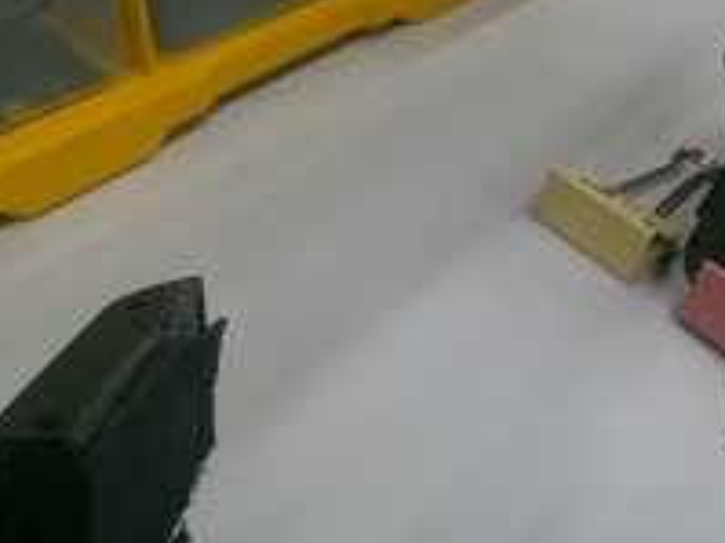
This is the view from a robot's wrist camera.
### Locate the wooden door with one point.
not found

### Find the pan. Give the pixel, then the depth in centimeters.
no pan in view

### Find the distance between the point at <409, 169> and the camera. Measure in centimeters.
29.3

### Let me know the depth of the pink clip. Measure in centimeters.
23.0

